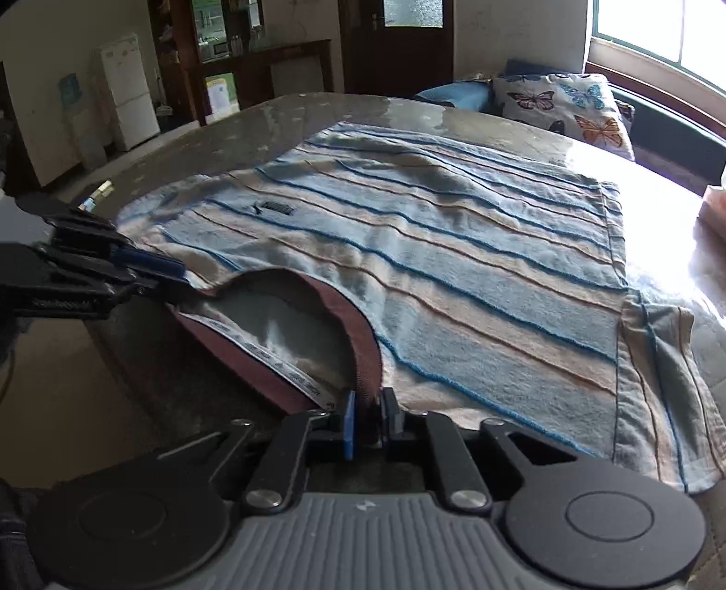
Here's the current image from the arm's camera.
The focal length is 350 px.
Measured from the camera, the closer of the point at 97,173 and the point at 222,220 is the point at 222,220.
Seen from the camera, the point at 509,248 lies at a depth of 274 millimeters.
Measured from the camera, the point at 436,462 is 66 millimeters away.
From the viewpoint of this photo, the point at 200,279 is 256 millimeters away.
